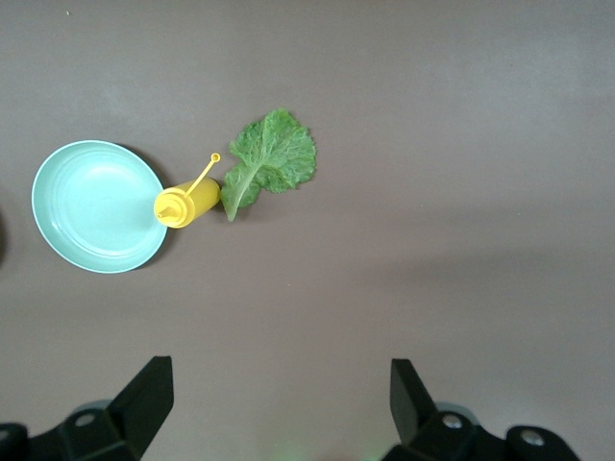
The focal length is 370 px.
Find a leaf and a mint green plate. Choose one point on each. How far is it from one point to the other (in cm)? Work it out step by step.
Leaf: at (274, 148), depth: about 53.6 cm
Mint green plate: at (94, 191), depth: about 55.7 cm
Gap in the image plane: about 28.0 cm
Depth gap = 55.7 - 53.6 = 2.1 cm
Total distance = sqrt(gap in the image plane^2 + depth gap^2) = sqrt(28.0^2 + 2.1^2) = 28.1 cm
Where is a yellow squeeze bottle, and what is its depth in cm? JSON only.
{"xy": [180, 204], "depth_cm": 42.1}
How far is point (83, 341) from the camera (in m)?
0.622
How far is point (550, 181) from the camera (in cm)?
56.9
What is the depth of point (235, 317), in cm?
61.6
